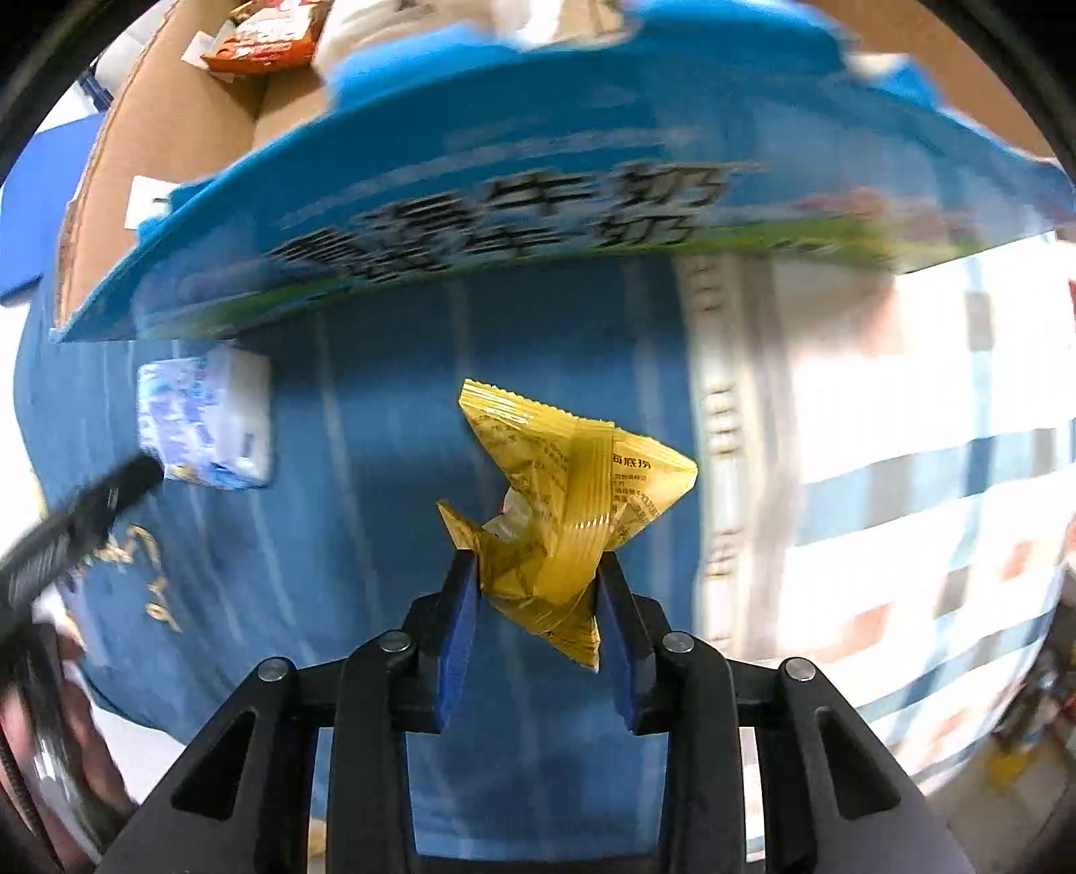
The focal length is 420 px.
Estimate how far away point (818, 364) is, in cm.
14.4
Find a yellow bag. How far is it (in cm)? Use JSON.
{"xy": [588, 483], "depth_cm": 11.0}
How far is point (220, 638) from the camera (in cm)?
23.1
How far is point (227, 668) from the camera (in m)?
0.238
